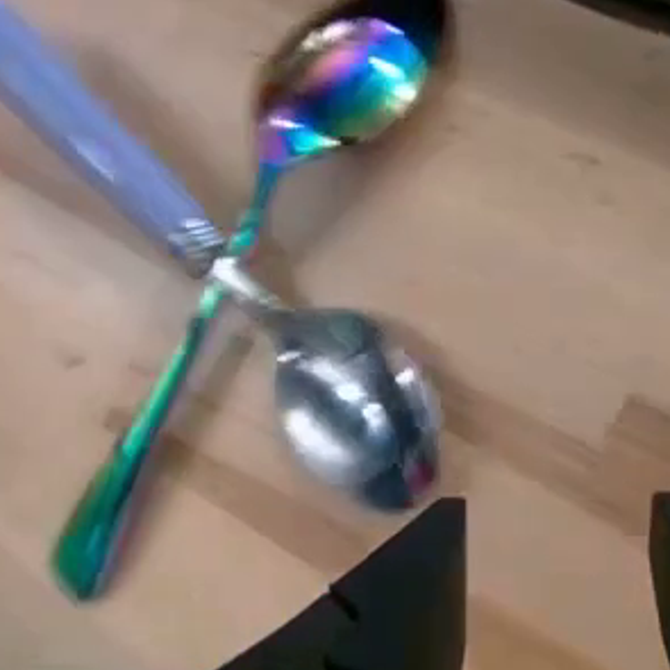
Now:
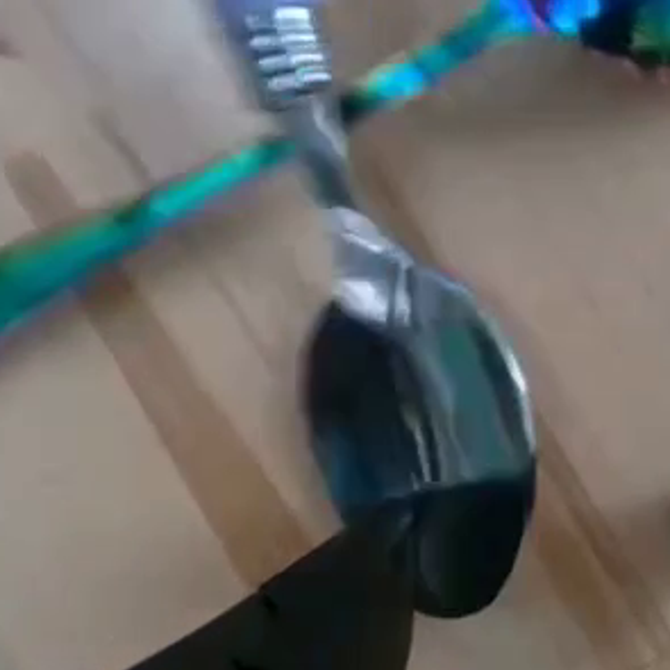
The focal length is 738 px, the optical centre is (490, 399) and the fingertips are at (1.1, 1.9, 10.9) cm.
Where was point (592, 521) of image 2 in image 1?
[552, 435]
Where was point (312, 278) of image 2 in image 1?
[270, 368]
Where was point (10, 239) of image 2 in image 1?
[105, 456]
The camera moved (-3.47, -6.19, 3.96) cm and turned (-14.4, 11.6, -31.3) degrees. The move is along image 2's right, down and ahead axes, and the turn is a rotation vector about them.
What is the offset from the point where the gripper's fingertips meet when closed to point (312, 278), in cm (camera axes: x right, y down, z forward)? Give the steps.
Same point in image 1: (270, 368)
Lens distortion: small
With the camera's turn undone = (270, 368) rotated by (14.4, -11.6, 31.3) degrees = (192, 0)
Shift in y = 0 - 278 = -278 px
Pixels from centre = 0 - 399 = -399 px
Depth = (focal length * move down - pixels from centre * move ahead) / shift = (738 * (-6.19) - (-399) * 3.96) / (-278) = (-4568.22 - (-1580.04)) / (-278) = -2988.18 / (-278) = 10.7 cm
Right of the camera = (x - centre x) * depth / focal length = (312 - 490) * 10.7 / 738 = -2.6 cm
Down from the camera = (y - centre y) * depth / focal length = (278 - 399) * 10.7 / 738 = -1.8 cm
Offset = (right, down, depth) - fingertips = (-2.6, -1.8, 10.7) - (1.1, 1.9, 10.9) = (-3.7, -3.7, -0.2) cm
Between the fingers? no
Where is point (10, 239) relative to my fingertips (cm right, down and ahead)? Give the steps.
Same point in image 1: (105, 456)
Lens distortion: small
With the camera's turn undone = (105, 456) rotated by (14.4, -11.6, 31.3) degrees = (-43, -26)
Shift in y = -26 - 239 = -265 px
Pixels from centre = -26 - 399 = -425 px
Depth = (focal length * move down - pixels from centre * move ahead) / shift = (738 * (-6.19) - (-425) * 3.96) / (-265) = (-4568.22 - (-1683)) / (-265) = -2885.22 / (-265) = 10.9 cm
Right of the camera = (x - centre x) * depth / focal length = (10 - 490) * 10.9 / 738 = -7.1 cm
Down from the camera = (y - centre y) * depth / focal length = (239 - 399) * 10.9 / 738 = -2.4 cm
Offset = (right, down, depth) - fingertips = (-7.1, -2.4, 10.9) - (1.1, 1.9, 10.9) = (-8.2, -4.3, 0.0) cm
Between the fingers? no
